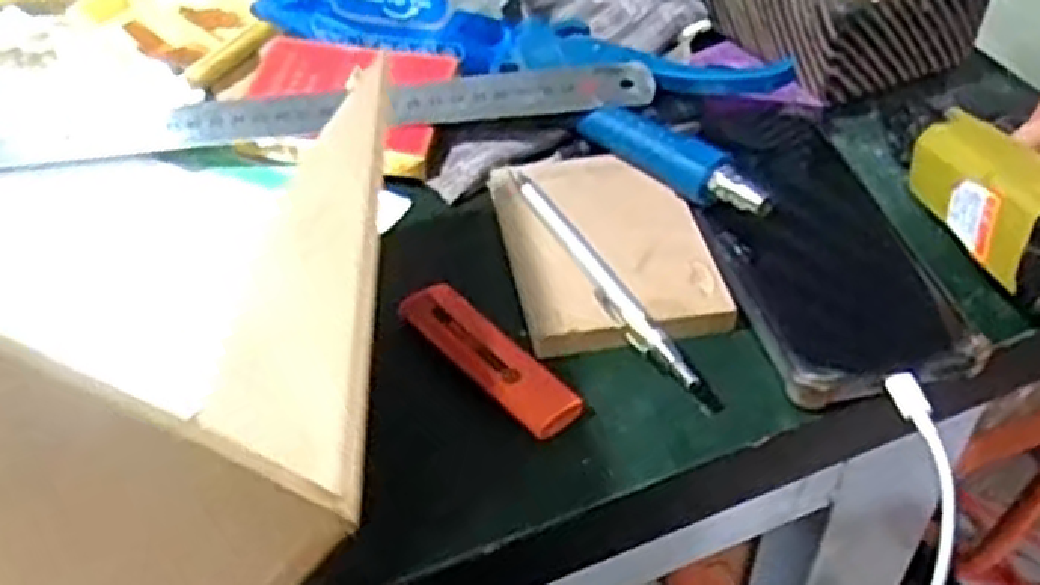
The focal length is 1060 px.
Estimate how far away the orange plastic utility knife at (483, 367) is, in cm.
39.9
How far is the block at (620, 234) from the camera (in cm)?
44.3
